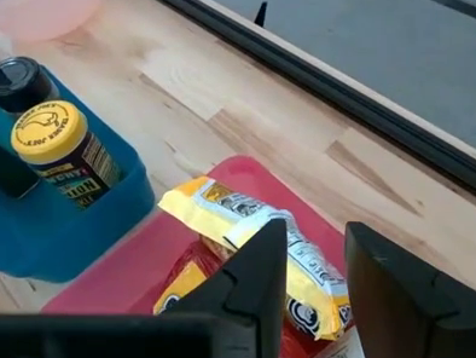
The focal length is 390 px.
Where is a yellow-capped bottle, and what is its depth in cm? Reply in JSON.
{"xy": [56, 144], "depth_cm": 26.4}
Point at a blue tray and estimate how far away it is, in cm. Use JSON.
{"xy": [16, 242], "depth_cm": 34.5}
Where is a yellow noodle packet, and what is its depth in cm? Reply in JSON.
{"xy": [216, 211], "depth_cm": 21.8}
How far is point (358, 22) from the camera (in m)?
1.79
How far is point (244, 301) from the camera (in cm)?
6.3
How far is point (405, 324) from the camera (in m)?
0.07
